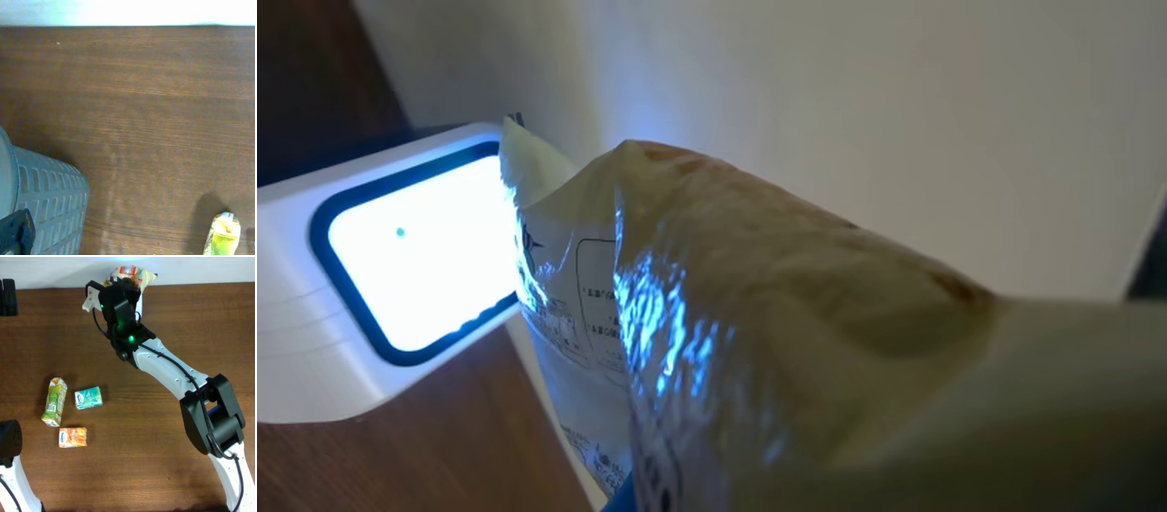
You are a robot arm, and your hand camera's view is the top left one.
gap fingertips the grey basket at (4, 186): 0.161 metres.
